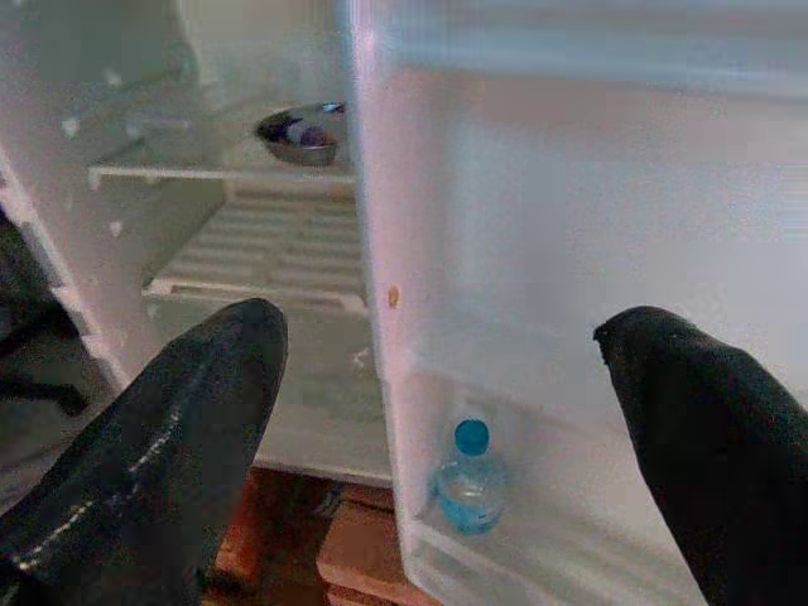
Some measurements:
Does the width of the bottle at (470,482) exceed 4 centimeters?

yes

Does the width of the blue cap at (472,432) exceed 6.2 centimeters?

no

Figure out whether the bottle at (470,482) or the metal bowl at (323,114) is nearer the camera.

bottle

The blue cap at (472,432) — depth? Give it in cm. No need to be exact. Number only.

44

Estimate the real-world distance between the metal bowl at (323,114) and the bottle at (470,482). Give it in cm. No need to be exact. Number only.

43

